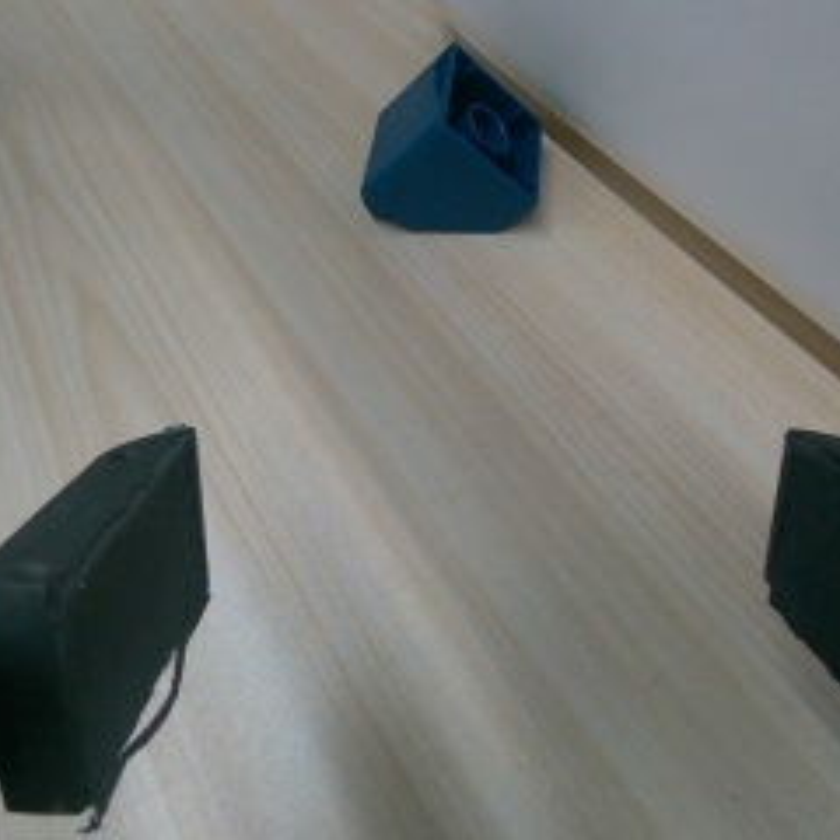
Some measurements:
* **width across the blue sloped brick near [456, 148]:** 4.4 centimeters
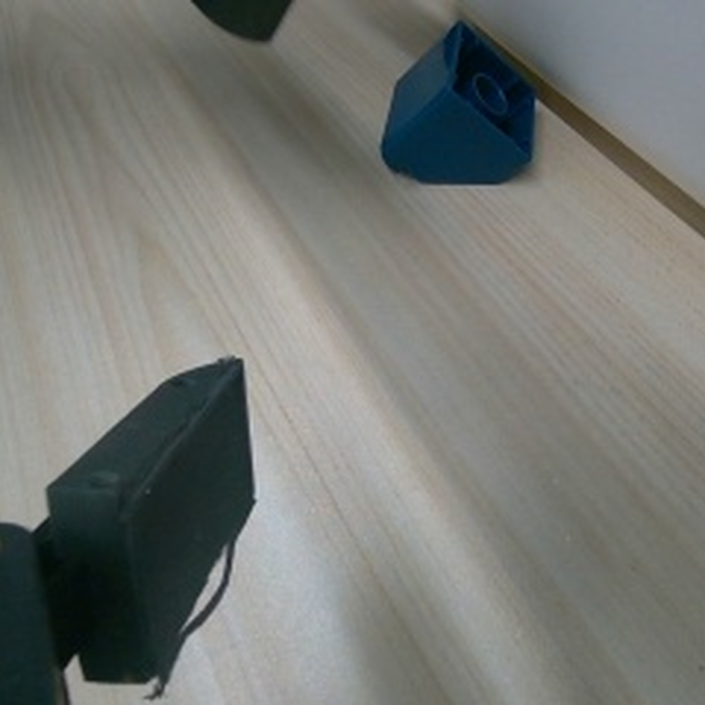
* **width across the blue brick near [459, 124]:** 4.3 centimeters
